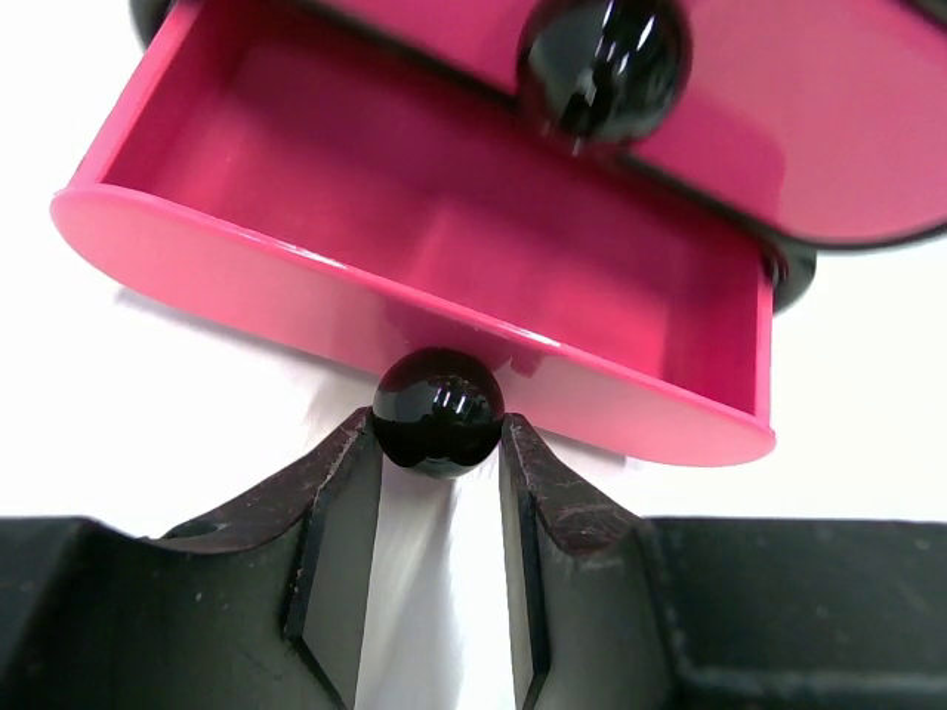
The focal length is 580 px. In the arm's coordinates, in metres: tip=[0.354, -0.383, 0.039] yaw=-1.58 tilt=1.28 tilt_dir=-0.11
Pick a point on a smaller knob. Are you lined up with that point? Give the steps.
Smaller knob: at (438, 400)
Spot straight below the gripper: (441, 426)
Error right in the image ≈ -0.009 m
Error up in the image ≈ -0.001 m
Image right, in the arm's axes = (cos(yaw), sin(yaw)) = (cos(-1.58), sin(-1.58)) = (-0.009, -1.000)
Image up, in the arm's axes = (-sin(yaw), cos(yaw)) = (1.000, -0.009)
Move = error right × image right + error up × image up = -0.009 × (-0.009, -1.000) + (-0.001) × (1.000, -0.009) = (-0.001, 0.009) m
Goal = tip + move = (0.354, -0.383) + (-0.001, 0.009) = (0.353, -0.374) m
Distance to move = √((-0.001)² + 0.009²) = 0.009 m
Lined up (within 0.02 m)? 0.009 < 0.02, so yes
